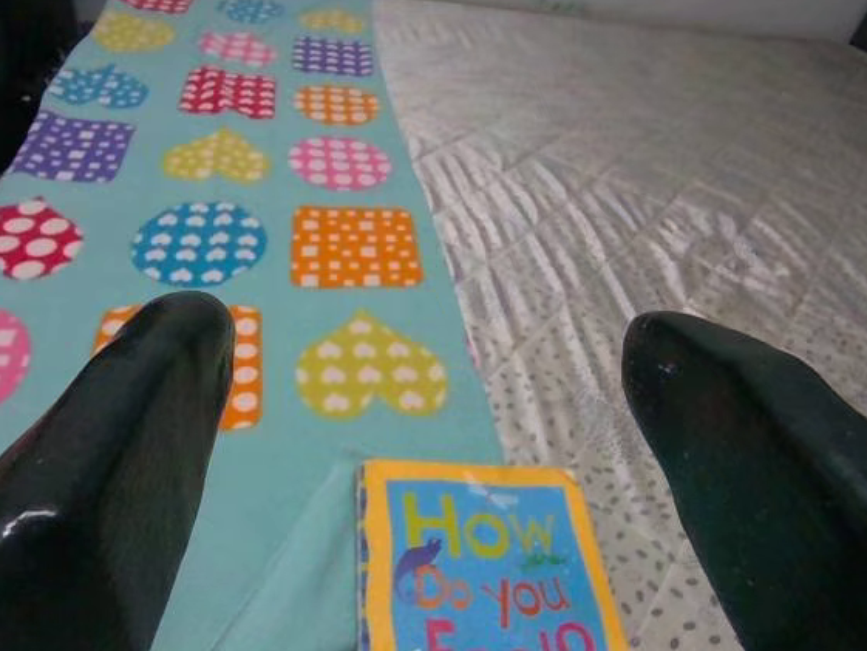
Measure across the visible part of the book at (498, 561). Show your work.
True span ≈ 15.5 cm
Edges: (359, 561), (600, 561)
Span in the image = 600 − 359 = 241 px
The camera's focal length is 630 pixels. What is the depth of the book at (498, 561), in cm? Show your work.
Depth = focal length × true span ÷ span in the image = 630 × 15.5 ÷ 241 = 40.5 cm
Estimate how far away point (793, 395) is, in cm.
6.8
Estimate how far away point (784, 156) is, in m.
0.972
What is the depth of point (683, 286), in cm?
66.6
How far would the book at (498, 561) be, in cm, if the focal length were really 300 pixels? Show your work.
Depth = focal length × true span ÷ span in the image = 300 × 15.5 ÷ 241 = 19.3 cm
